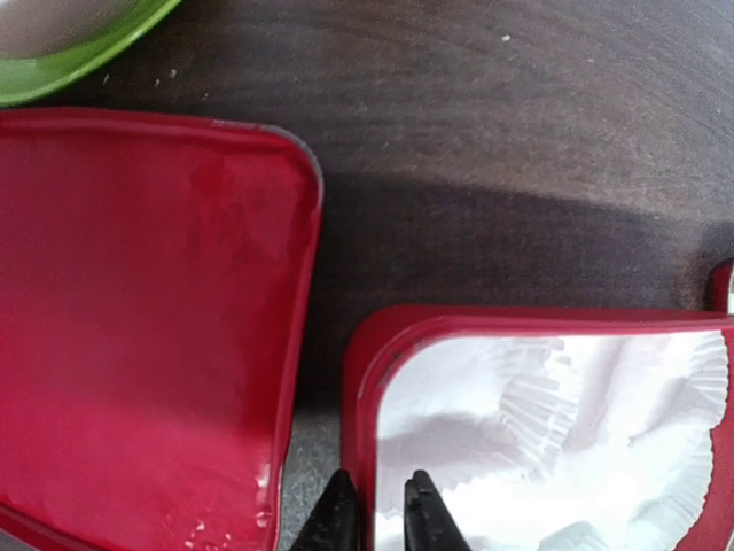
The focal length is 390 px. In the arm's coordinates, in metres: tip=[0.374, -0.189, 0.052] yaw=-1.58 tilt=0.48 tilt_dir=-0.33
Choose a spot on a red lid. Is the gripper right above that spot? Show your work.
Red lid: pixel (158, 234)
Going straight down, the gripper lands at: (361, 434)
Error right in the picture ≈ -0.074 m
Error up in the picture ≈ 0.071 m
Picture right, in the arm's axes = (cos(yaw), sin(yaw)) = (cos(-1.58), sin(-1.58)) = (-0.009, -1.000)
Picture up, in the arm's axes = (-sin(yaw), cos(yaw)) = (1.000, -0.009)
Move = error right × picture right + error up × picture up = -0.074 × (-0.009, -1.000) + 0.071 × (1.000, -0.009) = (0.072, 0.073) m
New position = tip + move = (0.374, -0.189) + (0.072, 0.073) = (0.446, -0.116) m
Distance to move = √(0.072² + 0.073²) = 0.103 m
Lined up (within 0.02 m)? 0.103 ≥ 0.02, so no
